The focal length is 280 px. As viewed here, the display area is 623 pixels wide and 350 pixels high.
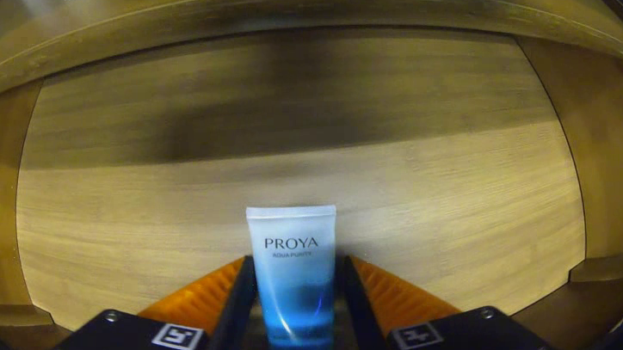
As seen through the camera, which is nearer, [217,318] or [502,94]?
[217,318]

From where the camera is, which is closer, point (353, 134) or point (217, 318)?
point (217, 318)

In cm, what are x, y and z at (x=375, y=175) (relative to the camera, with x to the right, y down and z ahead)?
(3.8, 0.1, 16.4)

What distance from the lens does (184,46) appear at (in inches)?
7.14

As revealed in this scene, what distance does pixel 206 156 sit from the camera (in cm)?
16.2

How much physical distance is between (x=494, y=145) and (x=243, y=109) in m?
0.178

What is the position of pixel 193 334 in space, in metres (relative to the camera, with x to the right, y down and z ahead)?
(-0.038, 0.063, 0.074)

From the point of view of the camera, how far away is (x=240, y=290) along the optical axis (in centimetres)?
11.6

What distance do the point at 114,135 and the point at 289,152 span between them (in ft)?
0.419

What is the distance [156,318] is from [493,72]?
288 mm

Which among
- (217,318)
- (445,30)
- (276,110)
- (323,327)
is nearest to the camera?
(217,318)

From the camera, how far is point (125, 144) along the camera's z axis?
6.36 inches

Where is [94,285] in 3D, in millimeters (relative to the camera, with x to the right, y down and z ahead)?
(-146, 94, 136)

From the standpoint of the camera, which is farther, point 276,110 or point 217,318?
point 276,110

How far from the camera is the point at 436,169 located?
0.547ft

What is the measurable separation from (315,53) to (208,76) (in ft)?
0.256

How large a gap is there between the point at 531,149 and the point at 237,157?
0.720ft

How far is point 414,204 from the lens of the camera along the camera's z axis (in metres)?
0.161

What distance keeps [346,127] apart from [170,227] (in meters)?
0.128

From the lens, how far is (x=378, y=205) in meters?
0.160

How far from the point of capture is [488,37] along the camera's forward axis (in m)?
0.196

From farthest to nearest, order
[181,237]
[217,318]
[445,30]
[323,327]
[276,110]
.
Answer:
[445,30] → [276,110] → [181,237] → [323,327] → [217,318]

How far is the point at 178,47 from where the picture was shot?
18.1cm
